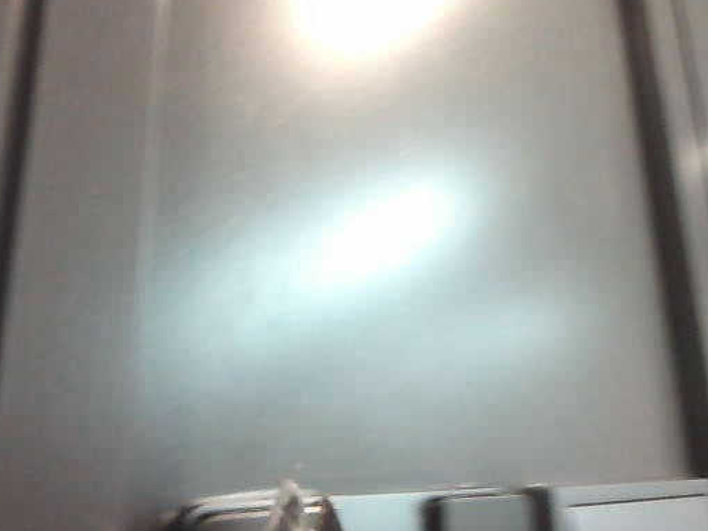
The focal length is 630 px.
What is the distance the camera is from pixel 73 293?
13.1 centimetres

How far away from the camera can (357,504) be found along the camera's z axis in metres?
0.145

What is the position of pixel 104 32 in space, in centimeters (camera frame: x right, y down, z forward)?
(-5.8, -5.5, 15.0)

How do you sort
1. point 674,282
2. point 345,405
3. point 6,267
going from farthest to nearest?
point 674,282
point 345,405
point 6,267

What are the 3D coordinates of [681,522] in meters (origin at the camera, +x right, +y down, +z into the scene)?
(0.105, 0.082, 0.200)

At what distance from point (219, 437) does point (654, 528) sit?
5.49 inches

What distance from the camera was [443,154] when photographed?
20.8 cm

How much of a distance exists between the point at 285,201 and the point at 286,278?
2.2 centimetres

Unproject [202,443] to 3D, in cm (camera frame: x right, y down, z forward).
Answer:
(-3.4, 4.0, 14.0)

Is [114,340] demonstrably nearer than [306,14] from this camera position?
Yes

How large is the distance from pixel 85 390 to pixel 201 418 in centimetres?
2.6

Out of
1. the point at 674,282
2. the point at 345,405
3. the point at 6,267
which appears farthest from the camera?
the point at 674,282

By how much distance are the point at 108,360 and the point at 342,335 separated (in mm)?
61

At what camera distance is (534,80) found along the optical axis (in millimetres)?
241

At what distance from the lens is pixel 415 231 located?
0.193 m

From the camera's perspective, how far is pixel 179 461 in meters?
0.136

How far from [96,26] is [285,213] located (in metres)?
0.062

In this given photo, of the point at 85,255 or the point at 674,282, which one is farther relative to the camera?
the point at 674,282

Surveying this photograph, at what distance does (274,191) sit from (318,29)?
58mm

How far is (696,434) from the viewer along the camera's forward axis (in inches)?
8.83

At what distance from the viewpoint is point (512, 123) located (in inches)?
9.03

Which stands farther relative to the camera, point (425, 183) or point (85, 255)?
point (425, 183)

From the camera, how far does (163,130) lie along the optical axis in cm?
15.5
